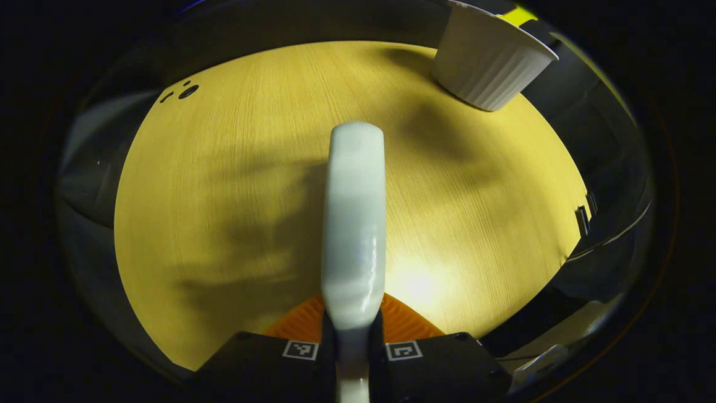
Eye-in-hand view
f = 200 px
Q1. Find the depth of pixel (371, 176). Tell me briefly.
A1. About 110 millimeters.

Q2. From the camera's point of view, is pixel (374, 155) or the wooden desktop @ (214, 181) farther away? Tell me briefly.
A2. The wooden desktop @ (214, 181) is further.

Q3. Guess how far pixel (343, 159) is from the lens. Tell me briefly.
A3. Estimated at 111 millimeters.

